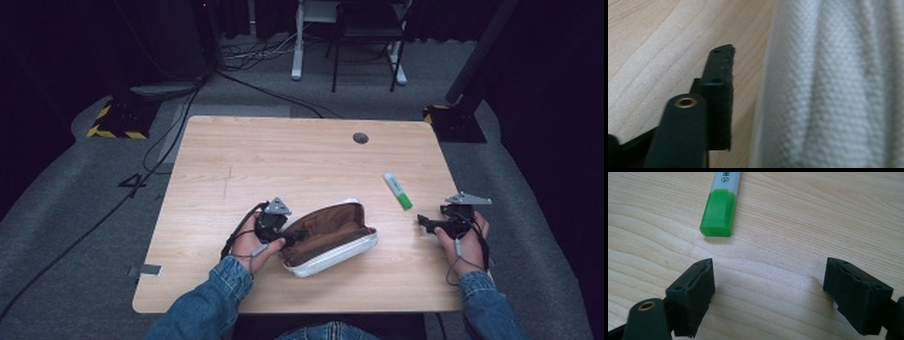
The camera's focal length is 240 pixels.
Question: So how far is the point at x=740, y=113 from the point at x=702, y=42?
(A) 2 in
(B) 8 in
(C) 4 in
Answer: A

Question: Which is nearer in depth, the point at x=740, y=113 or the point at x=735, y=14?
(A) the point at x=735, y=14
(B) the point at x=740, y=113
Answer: B

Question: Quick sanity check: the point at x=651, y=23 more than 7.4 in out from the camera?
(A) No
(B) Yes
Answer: A

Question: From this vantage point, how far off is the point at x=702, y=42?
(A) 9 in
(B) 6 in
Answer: B

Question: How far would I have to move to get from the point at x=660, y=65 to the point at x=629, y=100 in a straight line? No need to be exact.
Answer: 1 in

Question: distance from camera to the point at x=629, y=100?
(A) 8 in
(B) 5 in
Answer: B

